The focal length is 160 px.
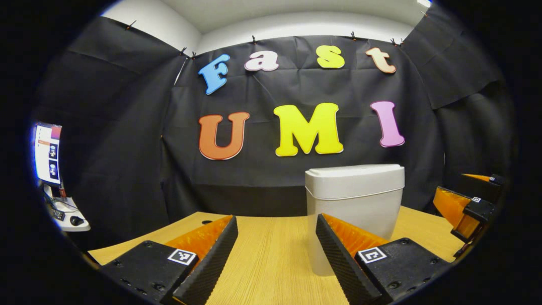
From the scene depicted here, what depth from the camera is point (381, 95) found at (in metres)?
0.704

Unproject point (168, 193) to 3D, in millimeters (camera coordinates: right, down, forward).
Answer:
(-577, 258, 746)

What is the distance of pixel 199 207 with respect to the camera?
0.770 m

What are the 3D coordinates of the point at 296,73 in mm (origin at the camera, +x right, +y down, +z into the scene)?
(140, -509, 800)

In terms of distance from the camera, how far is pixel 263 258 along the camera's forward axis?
13.83 inches

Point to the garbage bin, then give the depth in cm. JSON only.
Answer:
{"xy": [354, 208], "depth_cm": 22.0}

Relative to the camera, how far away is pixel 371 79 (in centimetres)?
72.3

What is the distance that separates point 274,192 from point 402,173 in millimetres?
579

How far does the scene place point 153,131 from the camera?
70.0 cm

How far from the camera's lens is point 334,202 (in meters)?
0.227

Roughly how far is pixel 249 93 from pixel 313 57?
468mm

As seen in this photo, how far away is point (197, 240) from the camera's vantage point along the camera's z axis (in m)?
0.093

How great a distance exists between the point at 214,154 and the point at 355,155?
2.304 ft

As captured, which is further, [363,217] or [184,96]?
[184,96]

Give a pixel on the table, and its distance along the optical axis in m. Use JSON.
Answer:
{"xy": [270, 262], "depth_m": 0.331}

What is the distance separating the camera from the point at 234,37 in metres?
0.962

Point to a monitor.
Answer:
(47, 152)

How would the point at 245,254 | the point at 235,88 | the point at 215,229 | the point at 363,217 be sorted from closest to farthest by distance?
the point at 215,229
the point at 363,217
the point at 245,254
the point at 235,88

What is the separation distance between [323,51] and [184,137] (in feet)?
3.377

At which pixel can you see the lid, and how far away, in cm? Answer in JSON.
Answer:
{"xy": [355, 173], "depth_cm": 22.4}

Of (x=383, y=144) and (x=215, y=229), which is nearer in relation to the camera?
(x=215, y=229)
